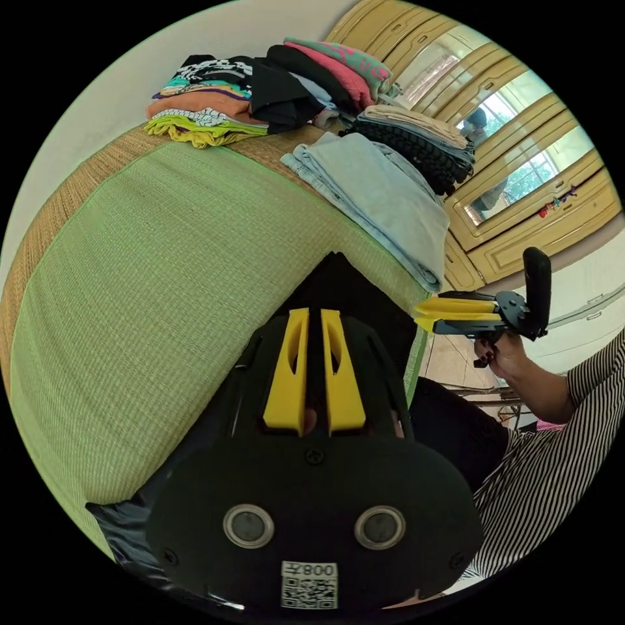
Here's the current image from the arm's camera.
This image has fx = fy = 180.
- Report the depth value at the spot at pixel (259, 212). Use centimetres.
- Estimated at 32.0cm.
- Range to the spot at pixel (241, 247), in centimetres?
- It's 29.1cm away.
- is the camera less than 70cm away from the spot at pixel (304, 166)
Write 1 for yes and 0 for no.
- 1
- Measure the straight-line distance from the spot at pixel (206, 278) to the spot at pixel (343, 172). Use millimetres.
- ~406mm
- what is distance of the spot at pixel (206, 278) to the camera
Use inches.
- About 10.1in.
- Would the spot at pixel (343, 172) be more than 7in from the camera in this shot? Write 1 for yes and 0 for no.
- 1
